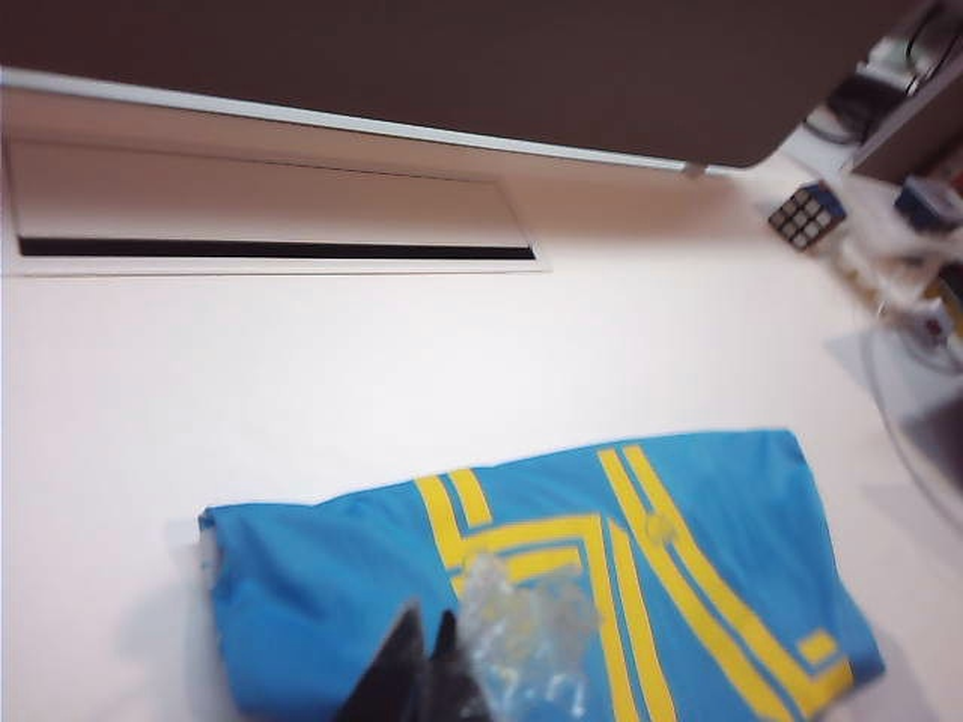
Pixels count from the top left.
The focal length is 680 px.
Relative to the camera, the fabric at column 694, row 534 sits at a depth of 47.2 centimeters.
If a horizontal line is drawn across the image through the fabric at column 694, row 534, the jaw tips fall below it.
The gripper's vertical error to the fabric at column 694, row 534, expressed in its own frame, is 25.3 centimeters down.
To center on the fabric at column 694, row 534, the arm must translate right.
